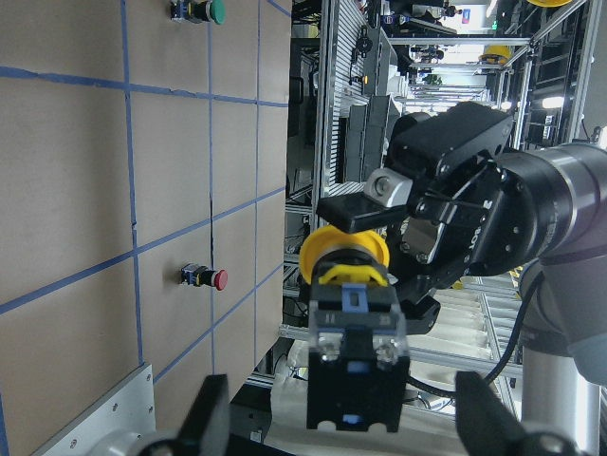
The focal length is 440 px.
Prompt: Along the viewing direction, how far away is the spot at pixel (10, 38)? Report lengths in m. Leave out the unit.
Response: 0.438

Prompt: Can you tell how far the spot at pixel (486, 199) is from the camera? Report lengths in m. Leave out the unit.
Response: 0.245

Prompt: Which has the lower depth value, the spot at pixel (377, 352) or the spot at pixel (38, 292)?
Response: spot at pixel (377, 352)

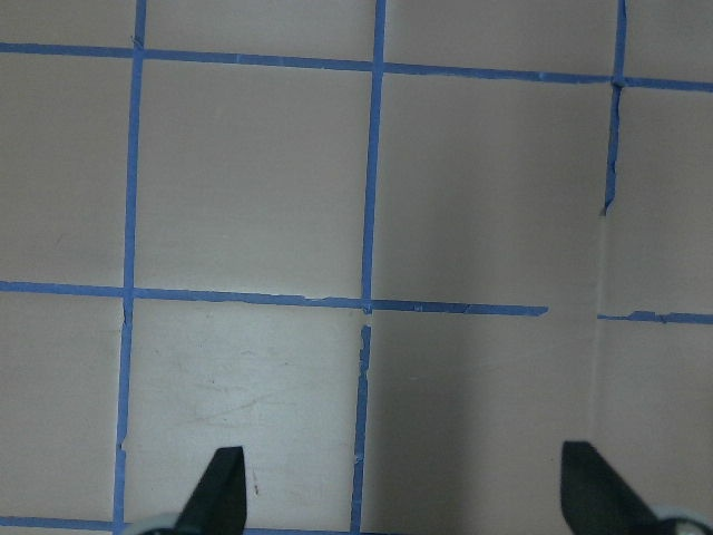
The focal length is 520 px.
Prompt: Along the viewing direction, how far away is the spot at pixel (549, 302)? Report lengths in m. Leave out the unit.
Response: 0.529

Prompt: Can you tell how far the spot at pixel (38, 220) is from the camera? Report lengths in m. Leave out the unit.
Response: 0.516

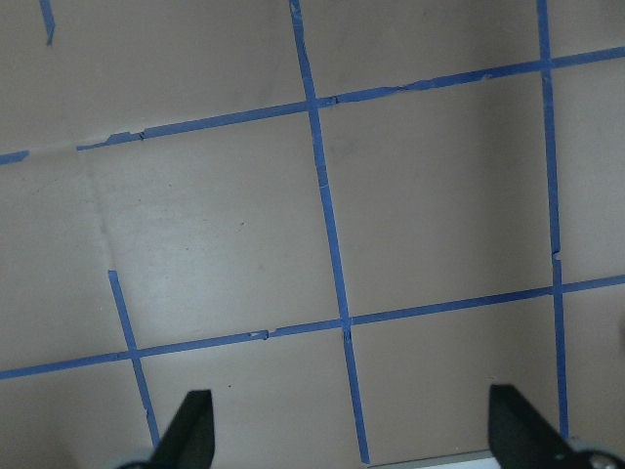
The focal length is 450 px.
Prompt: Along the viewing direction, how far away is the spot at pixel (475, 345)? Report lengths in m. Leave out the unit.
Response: 0.520

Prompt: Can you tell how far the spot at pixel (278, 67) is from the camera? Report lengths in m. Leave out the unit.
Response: 0.457

